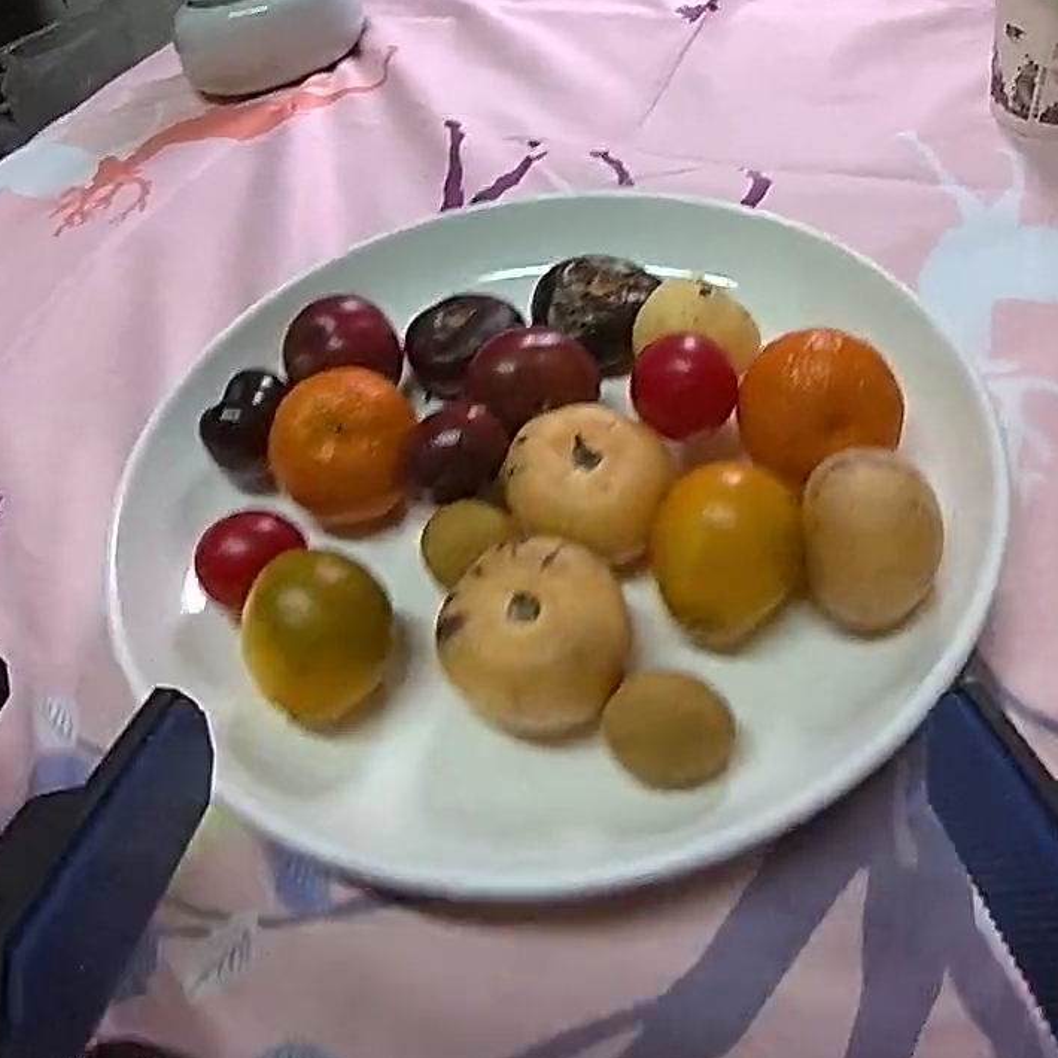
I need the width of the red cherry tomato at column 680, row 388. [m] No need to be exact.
0.03 metres.
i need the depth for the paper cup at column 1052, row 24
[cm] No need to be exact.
36 centimetres.
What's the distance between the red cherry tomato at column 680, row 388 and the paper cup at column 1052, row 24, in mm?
293 millimetres.
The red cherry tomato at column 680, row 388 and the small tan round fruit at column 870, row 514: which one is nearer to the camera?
The small tan round fruit.
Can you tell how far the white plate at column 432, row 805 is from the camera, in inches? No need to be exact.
8 inches.
